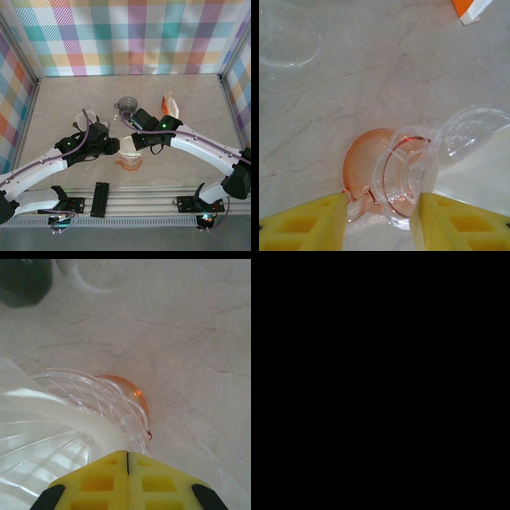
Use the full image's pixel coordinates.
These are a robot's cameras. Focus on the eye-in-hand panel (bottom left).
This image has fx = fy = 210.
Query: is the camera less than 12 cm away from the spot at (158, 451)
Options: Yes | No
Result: No
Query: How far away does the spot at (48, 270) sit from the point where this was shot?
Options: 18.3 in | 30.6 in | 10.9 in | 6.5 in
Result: 10.9 in
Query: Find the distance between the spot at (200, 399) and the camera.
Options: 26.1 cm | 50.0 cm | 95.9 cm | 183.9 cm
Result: 26.1 cm
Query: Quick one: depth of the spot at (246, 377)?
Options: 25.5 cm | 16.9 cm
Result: 25.5 cm
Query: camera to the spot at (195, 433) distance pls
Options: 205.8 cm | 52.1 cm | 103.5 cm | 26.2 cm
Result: 26.2 cm
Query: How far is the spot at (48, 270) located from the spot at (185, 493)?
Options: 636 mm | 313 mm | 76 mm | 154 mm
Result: 313 mm
